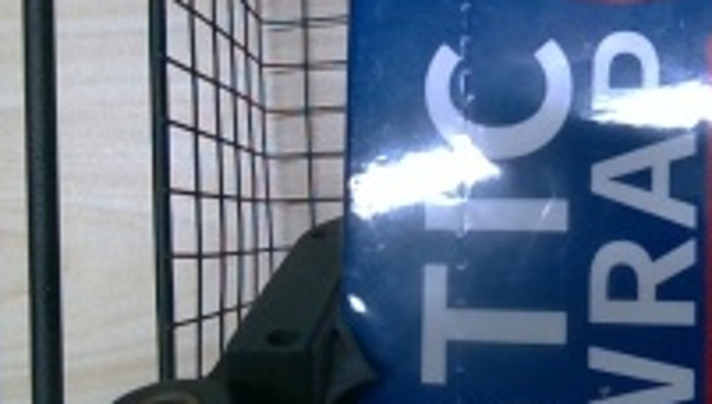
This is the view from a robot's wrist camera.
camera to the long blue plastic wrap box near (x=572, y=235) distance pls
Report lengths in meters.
0.068 m.
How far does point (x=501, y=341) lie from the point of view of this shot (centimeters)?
6.9 cm.
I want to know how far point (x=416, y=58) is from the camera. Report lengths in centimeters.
7.3 cm.
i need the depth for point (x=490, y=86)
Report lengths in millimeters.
71 mm.
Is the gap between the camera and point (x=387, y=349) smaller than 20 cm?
Yes.
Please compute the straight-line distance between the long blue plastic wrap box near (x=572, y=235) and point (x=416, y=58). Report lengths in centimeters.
2.2 cm.
